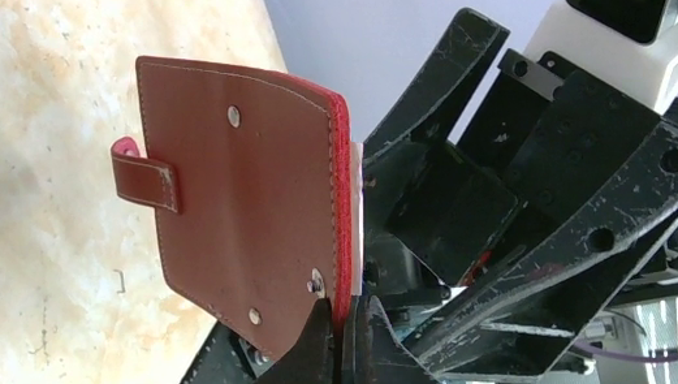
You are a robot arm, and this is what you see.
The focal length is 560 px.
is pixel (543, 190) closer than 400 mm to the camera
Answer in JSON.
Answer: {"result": true}
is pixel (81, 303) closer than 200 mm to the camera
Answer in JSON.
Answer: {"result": false}
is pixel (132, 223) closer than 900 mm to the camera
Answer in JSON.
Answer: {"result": true}
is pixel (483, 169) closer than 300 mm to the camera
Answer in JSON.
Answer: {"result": true}
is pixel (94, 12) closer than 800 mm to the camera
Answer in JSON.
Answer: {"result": true}
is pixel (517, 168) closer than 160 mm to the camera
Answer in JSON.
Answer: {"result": false}
